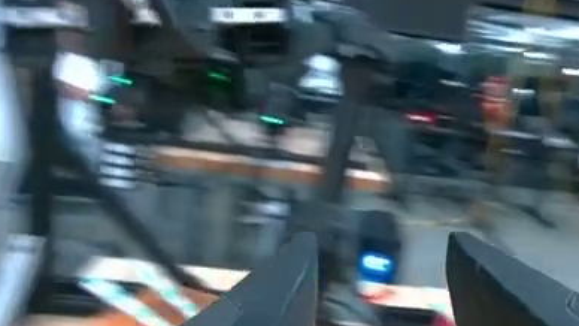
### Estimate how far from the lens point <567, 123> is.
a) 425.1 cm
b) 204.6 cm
a

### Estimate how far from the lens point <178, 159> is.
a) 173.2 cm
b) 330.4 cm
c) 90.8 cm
a

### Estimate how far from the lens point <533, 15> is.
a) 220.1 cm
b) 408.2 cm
b

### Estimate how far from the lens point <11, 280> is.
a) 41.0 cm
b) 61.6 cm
b

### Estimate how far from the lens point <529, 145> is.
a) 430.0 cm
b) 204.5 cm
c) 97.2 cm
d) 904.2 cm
a

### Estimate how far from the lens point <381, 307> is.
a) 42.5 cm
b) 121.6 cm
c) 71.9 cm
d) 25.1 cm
c

